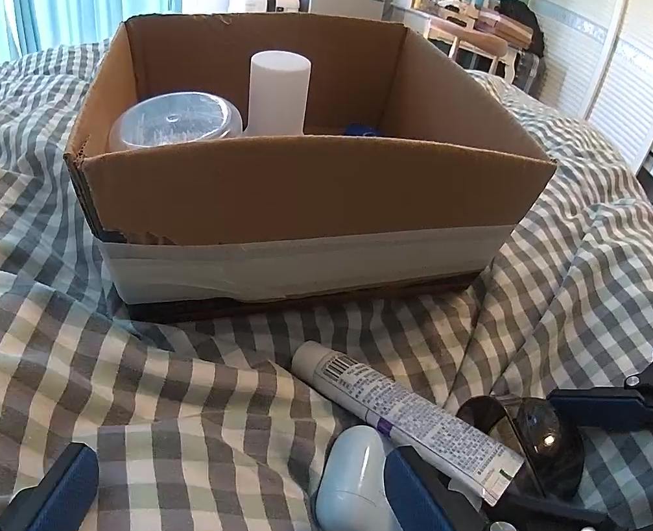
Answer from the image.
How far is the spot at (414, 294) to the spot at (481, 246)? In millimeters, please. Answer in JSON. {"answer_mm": 51}
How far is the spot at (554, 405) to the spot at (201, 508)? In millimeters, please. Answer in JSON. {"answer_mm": 163}
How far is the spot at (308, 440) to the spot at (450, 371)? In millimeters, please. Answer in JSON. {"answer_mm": 93}
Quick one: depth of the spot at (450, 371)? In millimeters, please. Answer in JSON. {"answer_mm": 200}
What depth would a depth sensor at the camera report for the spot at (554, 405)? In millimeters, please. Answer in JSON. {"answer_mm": 163}
